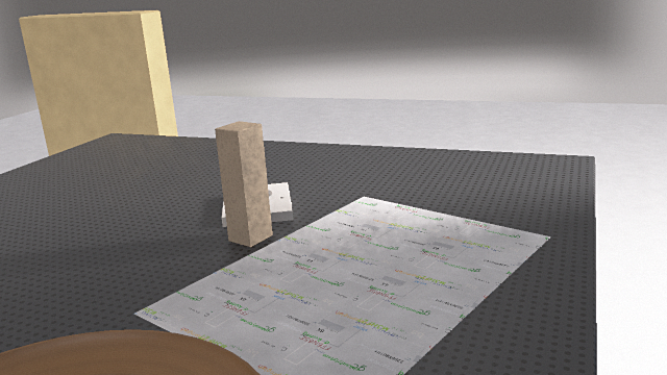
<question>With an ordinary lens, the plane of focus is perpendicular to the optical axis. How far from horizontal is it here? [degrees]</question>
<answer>Roughly 71 deg</answer>
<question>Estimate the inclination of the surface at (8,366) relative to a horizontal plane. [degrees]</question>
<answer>Roughly 30 deg</answer>
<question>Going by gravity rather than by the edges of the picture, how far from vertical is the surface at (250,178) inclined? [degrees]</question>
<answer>Roughly 0 deg</answer>
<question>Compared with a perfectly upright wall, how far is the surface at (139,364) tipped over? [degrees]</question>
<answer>Roughly 70 deg</answer>
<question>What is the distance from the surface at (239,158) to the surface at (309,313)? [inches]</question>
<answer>Roughly 6 in</answer>
